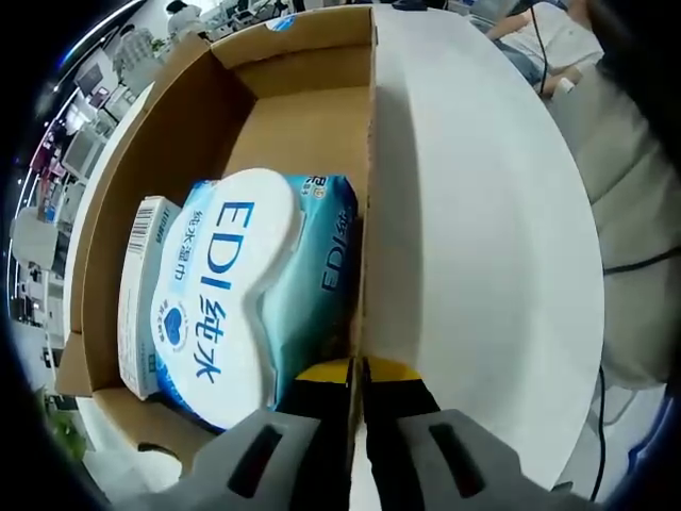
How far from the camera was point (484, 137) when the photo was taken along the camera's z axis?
0.147m

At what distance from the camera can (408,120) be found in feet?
0.517

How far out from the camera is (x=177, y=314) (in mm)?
73

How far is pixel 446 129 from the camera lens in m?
0.152

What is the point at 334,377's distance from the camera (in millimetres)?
82

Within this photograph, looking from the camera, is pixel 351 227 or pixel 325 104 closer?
pixel 351 227

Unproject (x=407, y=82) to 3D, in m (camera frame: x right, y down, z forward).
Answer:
(0.054, -0.179, 0.171)

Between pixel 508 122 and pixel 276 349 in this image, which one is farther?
pixel 508 122

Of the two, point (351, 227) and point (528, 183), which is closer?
point (351, 227)

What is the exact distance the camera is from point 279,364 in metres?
0.072

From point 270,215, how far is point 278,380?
0.201 feet

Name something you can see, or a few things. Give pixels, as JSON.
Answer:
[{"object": "cardboard shoe box", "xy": [161, 159]}, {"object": "small white carton", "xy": [145, 287]}]

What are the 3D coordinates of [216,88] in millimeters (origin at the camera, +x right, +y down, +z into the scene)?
(-129, -160, 135)

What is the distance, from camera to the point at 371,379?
0.082 m

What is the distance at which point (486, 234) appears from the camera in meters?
0.130

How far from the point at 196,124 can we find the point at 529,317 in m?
0.294

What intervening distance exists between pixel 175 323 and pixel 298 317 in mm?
58
